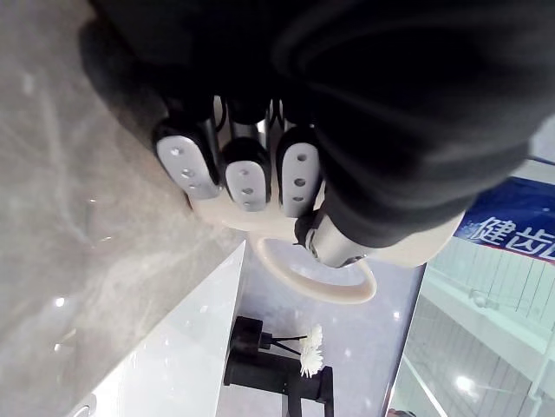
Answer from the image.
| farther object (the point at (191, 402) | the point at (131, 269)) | The point at (191, 402). |
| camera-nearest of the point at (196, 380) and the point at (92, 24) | The point at (92, 24). |
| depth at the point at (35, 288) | 2.9 in. |
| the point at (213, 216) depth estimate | 6.4 in. |
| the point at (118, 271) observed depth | 4.5 in. |
